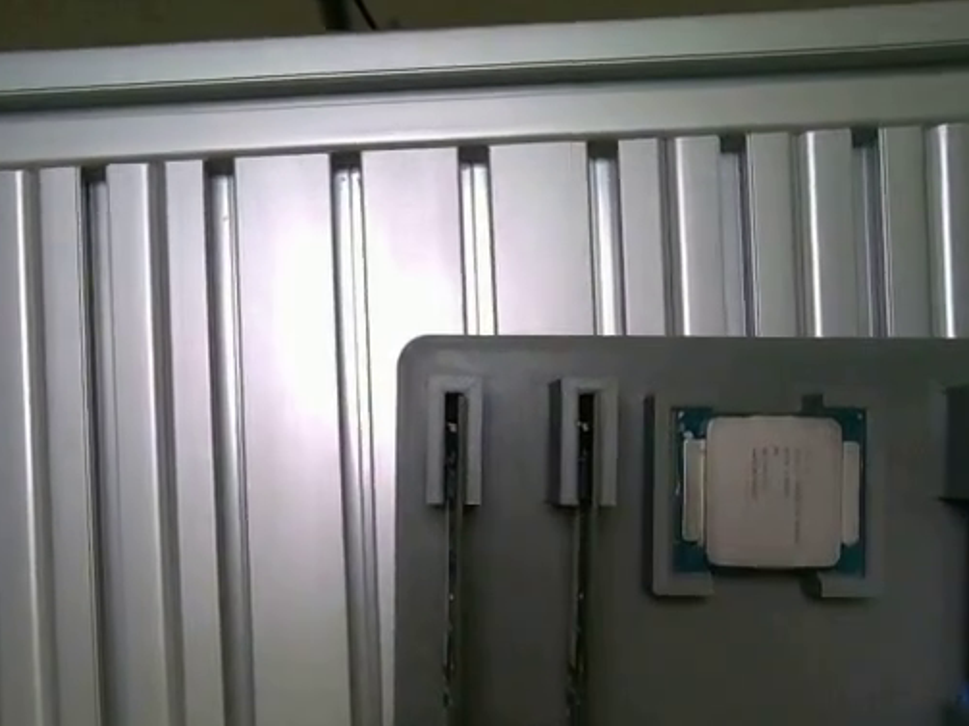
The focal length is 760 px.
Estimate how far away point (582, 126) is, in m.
0.234
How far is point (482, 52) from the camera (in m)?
0.233
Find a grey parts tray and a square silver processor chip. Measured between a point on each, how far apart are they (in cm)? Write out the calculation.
Grey parts tray: at (788, 698), depth ≈ 22.2 cm
Square silver processor chip: at (775, 495), depth ≈ 20.9 cm
Offset in the image plane ≈ 6.1 cm
Depth offset = 22.2 - 20.9 = 1.3 cm
Total distance = √(offset in the image plane² + depth offset²) = √(6.1² + 1.3²) = 6.2 cm
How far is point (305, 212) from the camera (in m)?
0.237
